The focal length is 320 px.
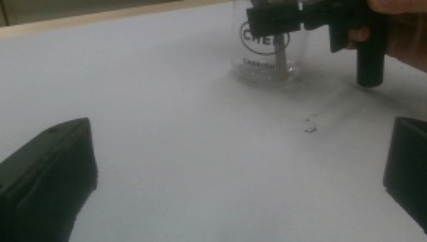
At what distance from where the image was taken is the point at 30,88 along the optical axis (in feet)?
0.892

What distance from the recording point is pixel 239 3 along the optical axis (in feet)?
0.865

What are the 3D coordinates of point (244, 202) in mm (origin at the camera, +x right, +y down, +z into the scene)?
(18, 48, 190)

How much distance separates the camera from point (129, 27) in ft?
1.338

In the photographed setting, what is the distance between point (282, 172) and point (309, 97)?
0.111 m

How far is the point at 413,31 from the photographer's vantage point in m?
0.257

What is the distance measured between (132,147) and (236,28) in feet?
0.456

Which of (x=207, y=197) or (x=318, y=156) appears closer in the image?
(x=207, y=197)

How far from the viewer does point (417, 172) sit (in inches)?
3.27

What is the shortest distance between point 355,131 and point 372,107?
0.049 m

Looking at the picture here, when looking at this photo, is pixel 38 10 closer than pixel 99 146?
No

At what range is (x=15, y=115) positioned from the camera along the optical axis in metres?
0.240

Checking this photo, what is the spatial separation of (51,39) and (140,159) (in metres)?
0.234

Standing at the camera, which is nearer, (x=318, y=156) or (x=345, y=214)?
(x=345, y=214)

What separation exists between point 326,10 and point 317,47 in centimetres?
17.8

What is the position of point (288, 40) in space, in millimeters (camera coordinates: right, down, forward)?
(64, -69, 272)

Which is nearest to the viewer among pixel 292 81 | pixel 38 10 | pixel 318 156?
pixel 318 156

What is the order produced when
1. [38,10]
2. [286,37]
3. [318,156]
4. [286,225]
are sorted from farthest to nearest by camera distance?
[38,10]
[286,37]
[318,156]
[286,225]

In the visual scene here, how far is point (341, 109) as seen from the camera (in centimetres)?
28.6

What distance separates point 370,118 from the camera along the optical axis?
10.99 inches

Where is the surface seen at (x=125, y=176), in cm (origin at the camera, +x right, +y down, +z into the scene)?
(-5.5, 3.5, 19.8)

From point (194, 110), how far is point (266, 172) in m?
0.084

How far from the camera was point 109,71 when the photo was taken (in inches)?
12.16
